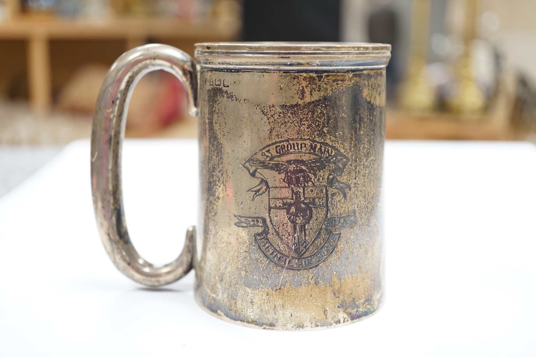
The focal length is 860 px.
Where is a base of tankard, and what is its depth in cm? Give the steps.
Location: (285, 327)
Opposite edges: (198, 304), (380, 309)
Size in pixels = sqrt((380 - 198)^2 + (309 - 304)^2) = 182 px
True size ≈ 7.8 cm
Depth = focal length * true size / size in pixels = 860 * 7.8 / 182 = 36.9 cm
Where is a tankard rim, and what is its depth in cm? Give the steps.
Location: (293, 56)
Opposite edges: (196, 54), (389, 56)
Size in pixels = sqrt((389 - 196)^2 + (56 - 54)^2) = 193 px
True size ≈ 7.8 cm
Depth = focal length * true size / size in pixels = 860 * 7.8 / 193 = 34.8 cm
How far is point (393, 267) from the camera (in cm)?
44.6
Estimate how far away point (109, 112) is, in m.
0.381
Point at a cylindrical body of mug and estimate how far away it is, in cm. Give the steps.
Location: (265, 178)
Opposite edges: (202, 45), (333, 325)
Size in pixels = sqrt((333 - 202)^2 + (325 - 45)^2) = 309 px
True size ≈ 13.0 cm
Depth = focal length * true size / size in pixels = 860 * 13.0 / 309 = 36.2 cm
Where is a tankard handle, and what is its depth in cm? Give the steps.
Location: (112, 158)
Opposite edges: (127, 275), (136, 48)
Size in pixels = sqrt((136 - 127)^2 + (275 - 48)^2) = 227 px
True size ≈ 10.2 cm
Depth = focal length * true size / size in pixels = 860 * 10.2 / 227 = 38.6 cm
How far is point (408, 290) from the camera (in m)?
0.415
